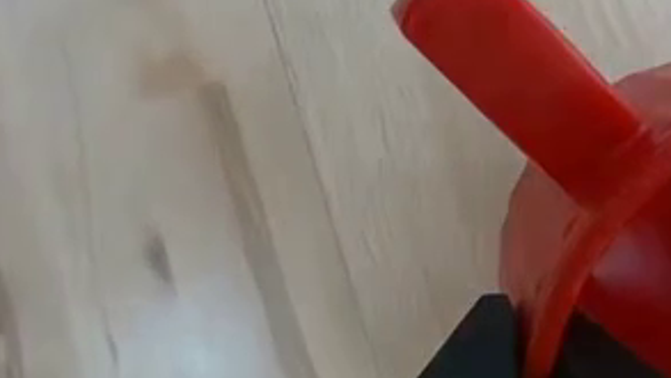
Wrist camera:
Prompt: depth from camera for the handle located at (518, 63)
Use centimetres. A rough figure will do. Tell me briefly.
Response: Somewhere near 9 centimeters.

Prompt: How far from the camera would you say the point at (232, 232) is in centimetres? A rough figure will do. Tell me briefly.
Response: Estimated at 34 centimeters.

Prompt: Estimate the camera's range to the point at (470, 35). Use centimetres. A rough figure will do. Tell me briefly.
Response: About 9 centimeters.

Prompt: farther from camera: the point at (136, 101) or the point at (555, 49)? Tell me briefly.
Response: The point at (136, 101), I'd say.

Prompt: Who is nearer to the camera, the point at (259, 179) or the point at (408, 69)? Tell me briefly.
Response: The closer one is the point at (408, 69).

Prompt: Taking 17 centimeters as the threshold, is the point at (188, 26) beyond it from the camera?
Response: Yep.

